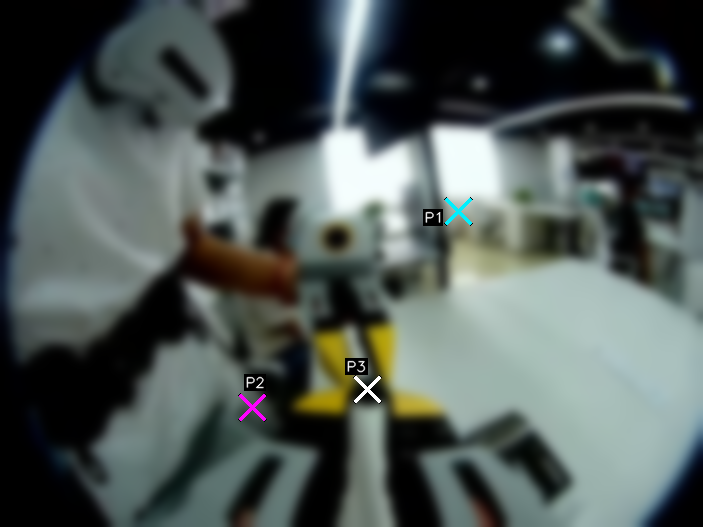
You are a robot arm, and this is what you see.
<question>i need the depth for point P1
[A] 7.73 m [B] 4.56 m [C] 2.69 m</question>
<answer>[B] 4.56 m</answer>
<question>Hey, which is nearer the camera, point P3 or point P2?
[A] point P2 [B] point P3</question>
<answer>[B] point P3</answer>
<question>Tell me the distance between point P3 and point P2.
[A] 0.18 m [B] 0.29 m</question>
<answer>[B] 0.29 m</answer>
